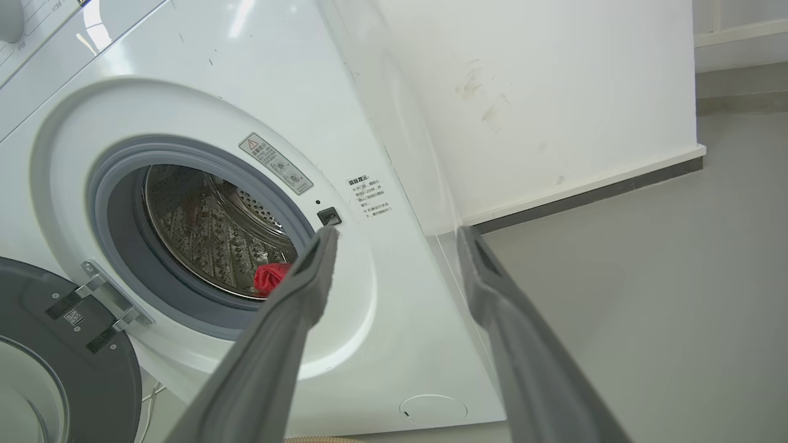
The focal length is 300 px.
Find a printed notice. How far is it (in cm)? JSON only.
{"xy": [367, 188], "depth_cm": 31.2}
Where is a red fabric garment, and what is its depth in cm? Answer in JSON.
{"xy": [269, 274], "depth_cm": 59.3}
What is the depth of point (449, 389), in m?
0.48
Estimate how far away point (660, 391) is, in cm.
46.6
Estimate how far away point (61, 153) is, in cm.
35.5
